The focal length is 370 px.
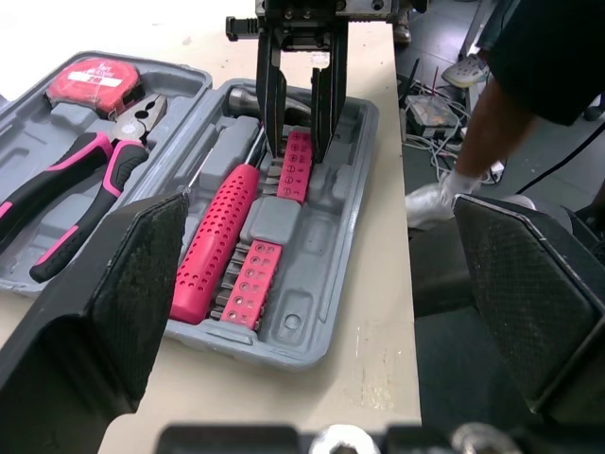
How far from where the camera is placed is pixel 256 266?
18.6cm

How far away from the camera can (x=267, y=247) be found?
194mm

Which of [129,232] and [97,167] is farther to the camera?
[97,167]

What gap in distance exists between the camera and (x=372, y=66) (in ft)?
1.24

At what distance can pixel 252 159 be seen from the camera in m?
0.24

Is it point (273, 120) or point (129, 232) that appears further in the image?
point (273, 120)

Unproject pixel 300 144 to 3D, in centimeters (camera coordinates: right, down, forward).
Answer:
(-0.2, -5.3, 23.6)

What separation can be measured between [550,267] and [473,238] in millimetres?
28

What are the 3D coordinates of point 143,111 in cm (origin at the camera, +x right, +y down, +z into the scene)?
(-11.3, -8.2, 26.1)

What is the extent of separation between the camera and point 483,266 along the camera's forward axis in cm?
8.5

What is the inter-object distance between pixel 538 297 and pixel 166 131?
0.24 meters

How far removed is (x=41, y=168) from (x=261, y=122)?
5.87 inches

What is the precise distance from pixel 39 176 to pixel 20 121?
73 millimetres

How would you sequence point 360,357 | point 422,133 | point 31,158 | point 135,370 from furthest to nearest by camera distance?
1. point 422,133
2. point 31,158
3. point 360,357
4. point 135,370

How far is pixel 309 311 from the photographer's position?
18.5cm

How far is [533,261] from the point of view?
6.7 cm

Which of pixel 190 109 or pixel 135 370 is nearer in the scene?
pixel 135 370

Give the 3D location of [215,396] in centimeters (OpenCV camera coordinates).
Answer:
(-3.9, 7.5, 16.3)

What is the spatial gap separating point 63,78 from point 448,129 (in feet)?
4.03

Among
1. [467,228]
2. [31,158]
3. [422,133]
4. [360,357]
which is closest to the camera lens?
[467,228]

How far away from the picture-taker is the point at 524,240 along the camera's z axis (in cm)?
7.0

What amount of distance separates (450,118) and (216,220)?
4.157ft

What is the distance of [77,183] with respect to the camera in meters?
0.23
